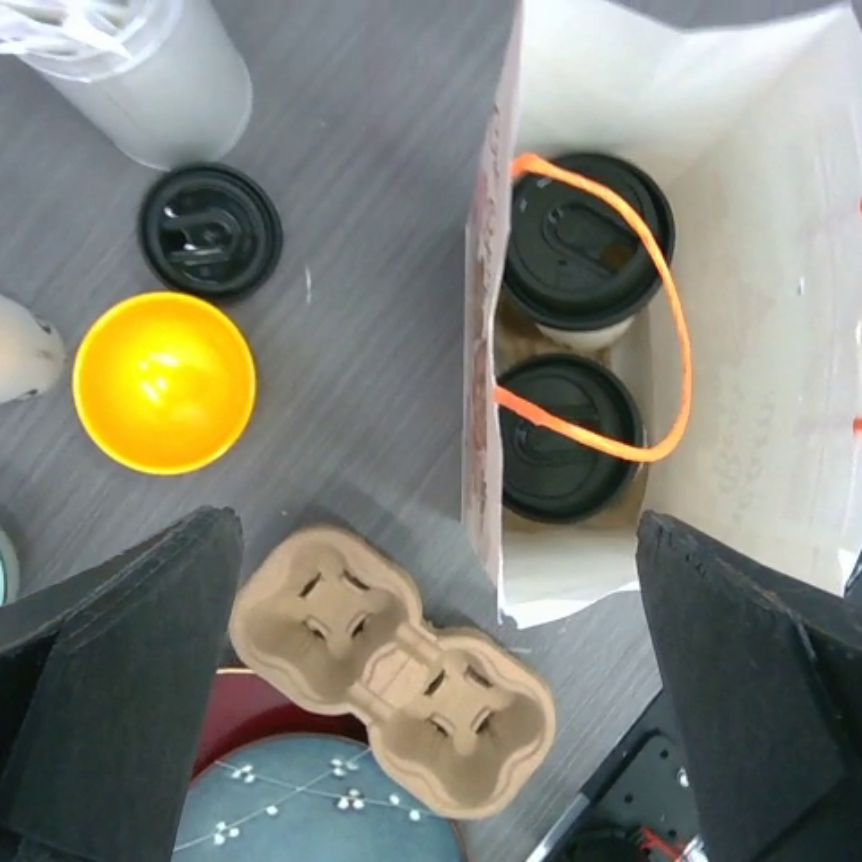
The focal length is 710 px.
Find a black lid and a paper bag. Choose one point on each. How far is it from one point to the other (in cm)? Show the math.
Black lid: at (209, 223), depth ≈ 44.4 cm
Paper bag: at (751, 124), depth ≈ 29.5 cm
Gap across the image ≈ 28.0 cm
Depth gap = 44.4 - 29.5 = 14.9 cm
Straight-line distance = sqrt(gap across the image^2 + depth gap^2) = sqrt(28.0^2 + 14.9^2) = 31.7 cm
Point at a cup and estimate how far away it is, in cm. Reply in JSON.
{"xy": [580, 273], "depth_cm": 33.1}
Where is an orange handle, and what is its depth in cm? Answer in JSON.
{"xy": [528, 162], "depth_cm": 23.0}
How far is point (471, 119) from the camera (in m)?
0.494
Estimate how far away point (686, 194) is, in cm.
37.0
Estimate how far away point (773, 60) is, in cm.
25.5
